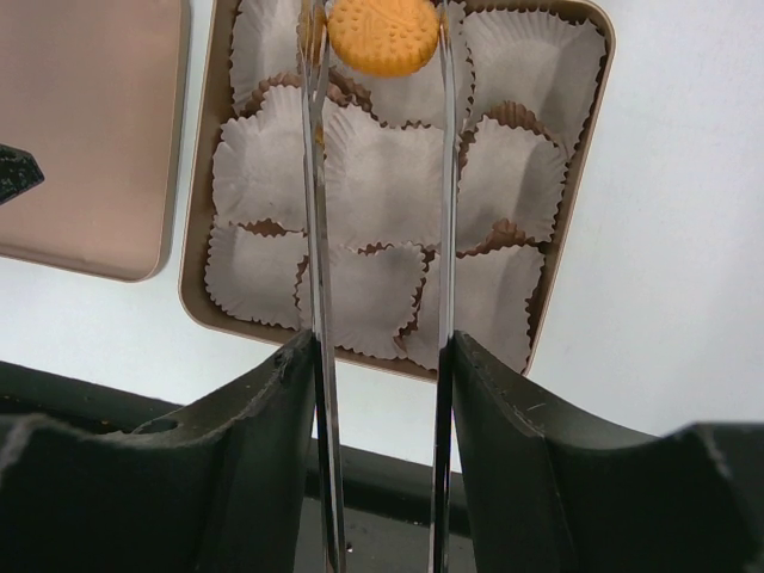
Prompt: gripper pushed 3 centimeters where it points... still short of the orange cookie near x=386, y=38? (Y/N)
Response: Y

